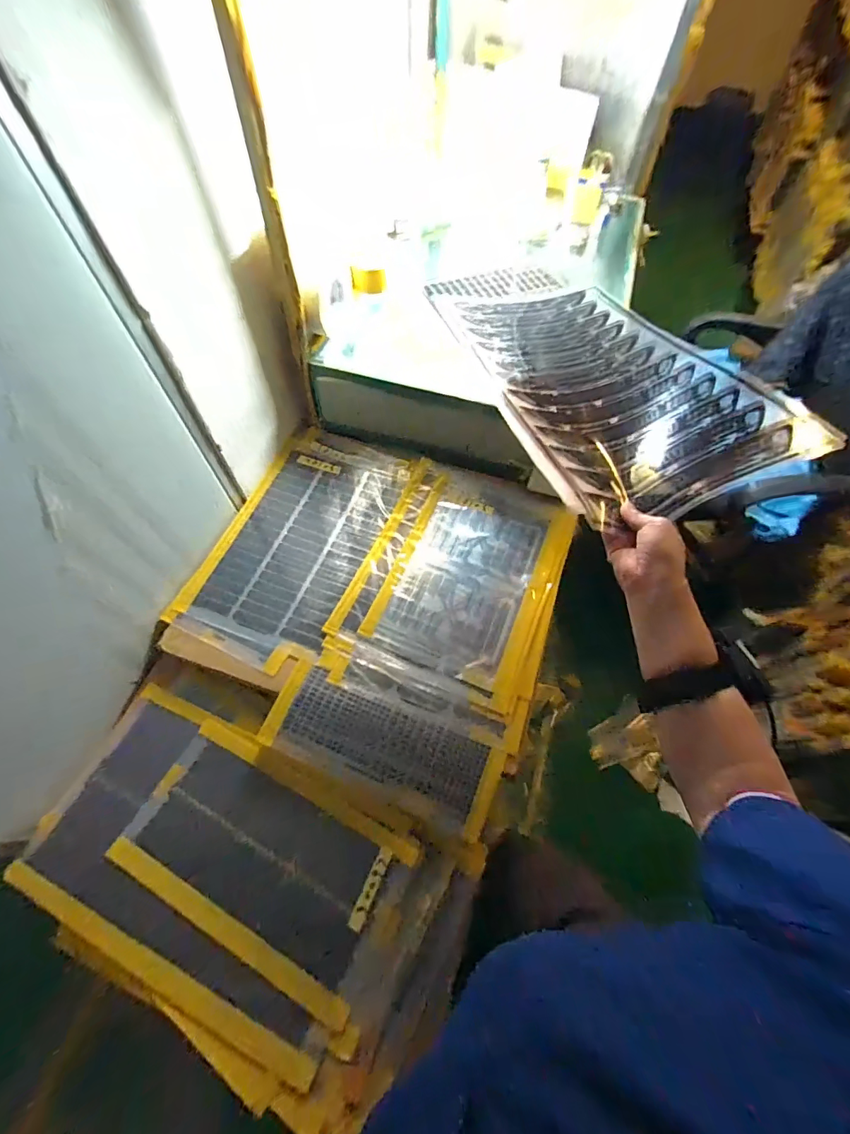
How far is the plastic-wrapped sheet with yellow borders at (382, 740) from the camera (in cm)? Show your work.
Edges: (278, 693), (491, 807)
Real size ≈ 41.3 cm
Size in the image = √((491 − 278)² + (807 − 693)²) = 242 px
Focal length ≈ 440 px
Distance = focal length × real size / size in the image = 440 × 41.3 / 242 = 75.1 cm
